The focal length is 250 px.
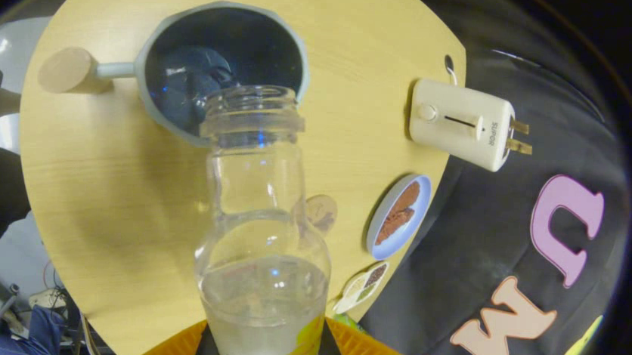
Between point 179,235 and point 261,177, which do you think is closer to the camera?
point 261,177

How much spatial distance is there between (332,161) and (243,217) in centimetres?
26.3

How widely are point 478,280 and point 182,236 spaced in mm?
848

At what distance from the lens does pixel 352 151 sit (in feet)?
1.176

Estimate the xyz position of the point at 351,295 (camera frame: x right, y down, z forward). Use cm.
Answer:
(9.6, 31.7, 52.7)

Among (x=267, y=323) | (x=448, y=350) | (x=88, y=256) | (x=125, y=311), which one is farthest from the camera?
(x=448, y=350)

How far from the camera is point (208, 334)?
0.318 feet

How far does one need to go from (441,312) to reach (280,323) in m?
0.881

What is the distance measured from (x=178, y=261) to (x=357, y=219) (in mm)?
306

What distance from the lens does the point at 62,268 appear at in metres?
0.148

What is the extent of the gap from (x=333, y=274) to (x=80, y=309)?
0.461m

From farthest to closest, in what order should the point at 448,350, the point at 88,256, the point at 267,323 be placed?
1. the point at 448,350
2. the point at 88,256
3. the point at 267,323

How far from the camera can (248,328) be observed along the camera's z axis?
79 mm

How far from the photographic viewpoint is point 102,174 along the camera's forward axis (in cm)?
16.7

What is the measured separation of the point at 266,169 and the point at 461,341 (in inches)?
38.01

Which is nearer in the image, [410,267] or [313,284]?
[313,284]

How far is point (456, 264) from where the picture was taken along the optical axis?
69.5 centimetres

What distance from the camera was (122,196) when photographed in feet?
0.611

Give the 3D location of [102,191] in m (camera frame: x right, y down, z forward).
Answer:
(-0.200, 0.004, 0.171)

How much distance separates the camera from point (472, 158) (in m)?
0.335

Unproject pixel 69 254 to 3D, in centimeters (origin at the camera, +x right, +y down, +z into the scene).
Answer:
(-26.7, 8.0, 15.5)

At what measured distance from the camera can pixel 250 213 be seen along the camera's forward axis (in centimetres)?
8.8

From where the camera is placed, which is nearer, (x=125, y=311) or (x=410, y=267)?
(x=125, y=311)
